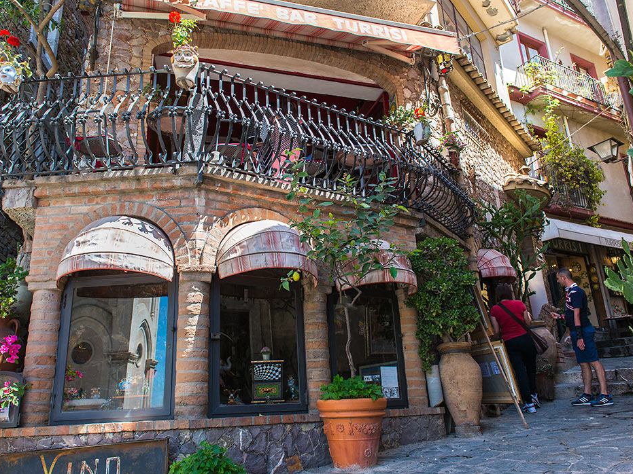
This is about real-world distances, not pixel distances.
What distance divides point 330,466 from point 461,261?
10.5ft

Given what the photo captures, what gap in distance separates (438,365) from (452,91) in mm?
6359

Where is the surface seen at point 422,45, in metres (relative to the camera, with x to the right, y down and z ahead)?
(1.74, -3.14, 8.54)

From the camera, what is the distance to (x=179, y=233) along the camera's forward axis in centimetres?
609

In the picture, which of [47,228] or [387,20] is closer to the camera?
[47,228]

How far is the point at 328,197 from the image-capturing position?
23.5 ft

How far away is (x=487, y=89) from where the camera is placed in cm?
1179

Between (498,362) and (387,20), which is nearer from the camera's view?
(498,362)

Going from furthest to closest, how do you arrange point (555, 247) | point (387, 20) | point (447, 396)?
1. point (555, 247)
2. point (387, 20)
3. point (447, 396)

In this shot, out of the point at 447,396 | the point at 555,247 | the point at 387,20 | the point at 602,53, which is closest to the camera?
the point at 447,396

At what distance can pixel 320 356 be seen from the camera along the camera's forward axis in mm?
6445

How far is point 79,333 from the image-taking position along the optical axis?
597cm

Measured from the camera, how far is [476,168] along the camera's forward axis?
11.1 meters

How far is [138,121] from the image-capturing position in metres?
7.55

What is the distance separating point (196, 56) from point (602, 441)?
20.6ft

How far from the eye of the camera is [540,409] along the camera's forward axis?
26.0 ft

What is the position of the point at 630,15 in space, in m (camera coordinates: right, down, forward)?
(3.61, -2.54, 5.95)

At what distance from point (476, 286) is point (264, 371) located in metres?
3.23

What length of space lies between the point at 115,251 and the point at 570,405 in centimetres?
689

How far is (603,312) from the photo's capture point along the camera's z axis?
1578cm

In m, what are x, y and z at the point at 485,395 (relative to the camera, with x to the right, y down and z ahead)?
(2.35, 2.20, 7.22)

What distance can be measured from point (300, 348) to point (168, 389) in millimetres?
1671

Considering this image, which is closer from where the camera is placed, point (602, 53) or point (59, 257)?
point (59, 257)
